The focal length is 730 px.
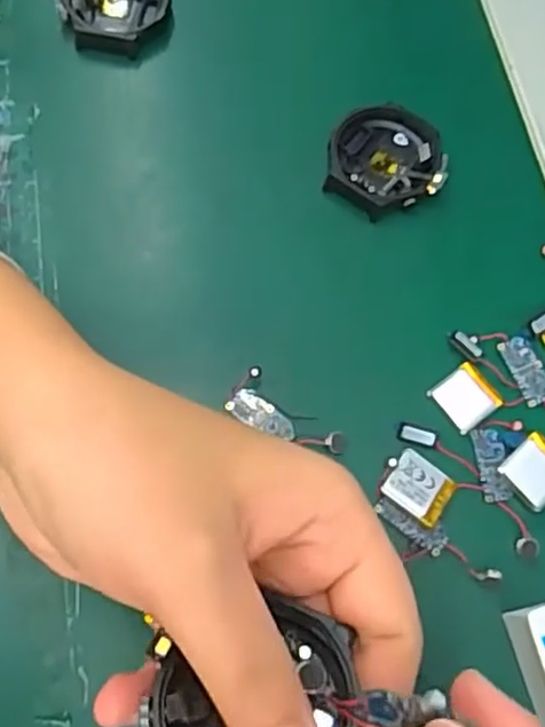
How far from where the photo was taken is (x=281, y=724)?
157mm

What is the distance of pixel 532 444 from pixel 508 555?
0.139 ft

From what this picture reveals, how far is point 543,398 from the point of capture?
291 mm

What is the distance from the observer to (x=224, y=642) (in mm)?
155

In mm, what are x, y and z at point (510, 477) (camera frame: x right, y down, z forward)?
(89, 43, 274)

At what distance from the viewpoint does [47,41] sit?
334mm

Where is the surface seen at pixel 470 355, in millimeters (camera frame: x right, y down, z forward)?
(79, -3, 293)

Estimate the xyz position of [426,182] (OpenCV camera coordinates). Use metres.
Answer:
(0.066, -0.077, 0.312)

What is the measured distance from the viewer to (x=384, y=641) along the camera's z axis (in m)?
0.183

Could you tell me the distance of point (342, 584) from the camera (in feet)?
0.604

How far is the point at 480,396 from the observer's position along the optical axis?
0.942ft

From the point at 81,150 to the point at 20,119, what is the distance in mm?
32

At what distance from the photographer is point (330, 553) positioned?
0.183 meters

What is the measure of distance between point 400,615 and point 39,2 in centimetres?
31.9

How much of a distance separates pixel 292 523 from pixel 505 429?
0.138 m

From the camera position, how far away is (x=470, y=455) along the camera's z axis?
11.04 inches
